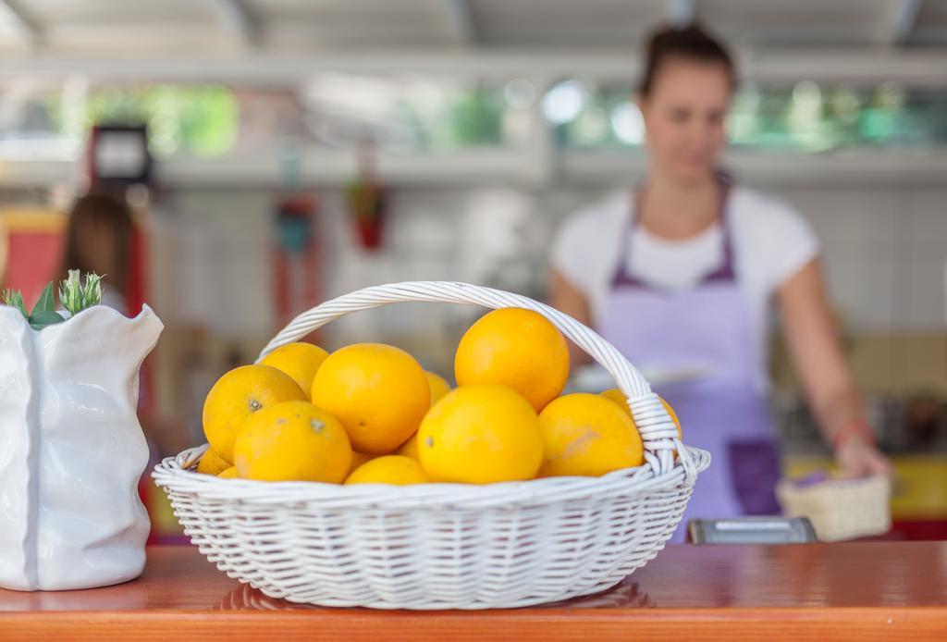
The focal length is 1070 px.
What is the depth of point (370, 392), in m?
0.926
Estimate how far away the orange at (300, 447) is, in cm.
85.2
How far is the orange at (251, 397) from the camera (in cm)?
97.1
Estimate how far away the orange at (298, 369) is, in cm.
107.0
